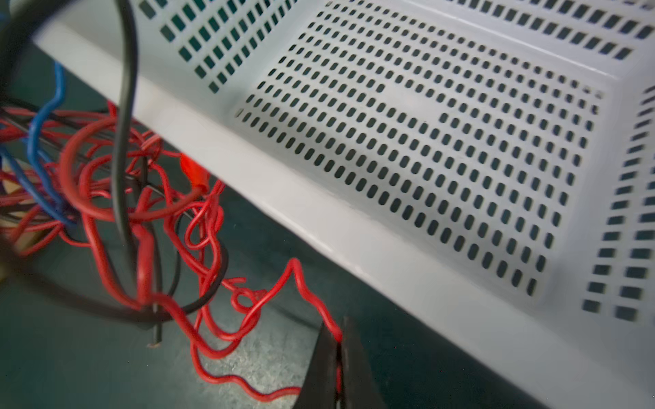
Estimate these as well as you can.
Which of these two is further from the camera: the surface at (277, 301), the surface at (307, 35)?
Looks like the surface at (307, 35).
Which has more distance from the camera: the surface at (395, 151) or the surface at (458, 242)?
I'd go with the surface at (395, 151).
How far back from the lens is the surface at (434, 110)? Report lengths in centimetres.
Its depth is about 18.7 cm.
